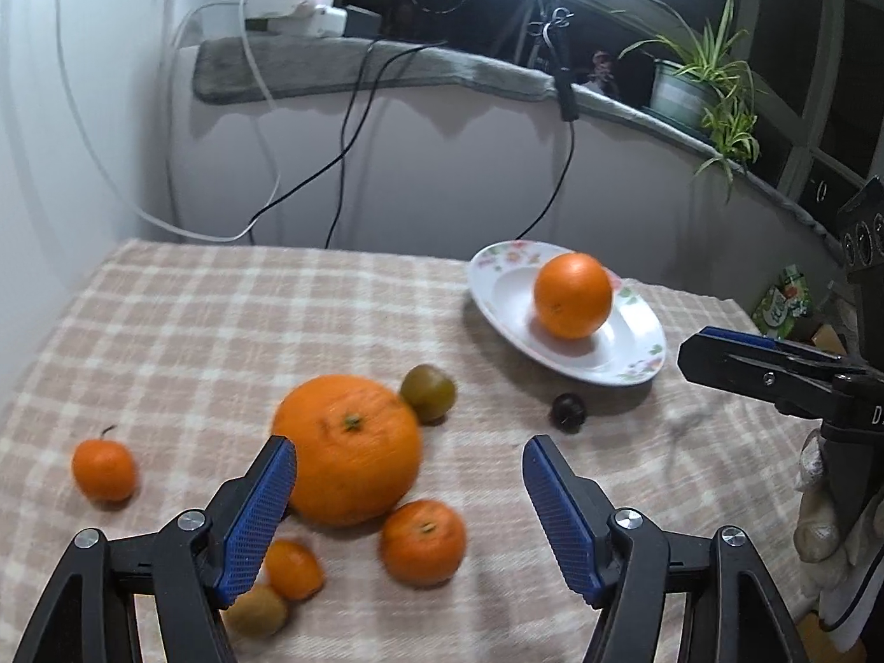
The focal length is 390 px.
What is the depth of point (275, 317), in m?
0.273
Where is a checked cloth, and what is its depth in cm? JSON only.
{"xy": [175, 323], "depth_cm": 25.2}
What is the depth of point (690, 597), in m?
0.054
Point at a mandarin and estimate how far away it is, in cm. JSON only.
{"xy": [423, 542], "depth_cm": 14.3}
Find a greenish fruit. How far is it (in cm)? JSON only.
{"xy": [429, 393], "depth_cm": 21.7}
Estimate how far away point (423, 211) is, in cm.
50.0
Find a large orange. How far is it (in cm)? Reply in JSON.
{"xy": [347, 456], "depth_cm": 15.0}
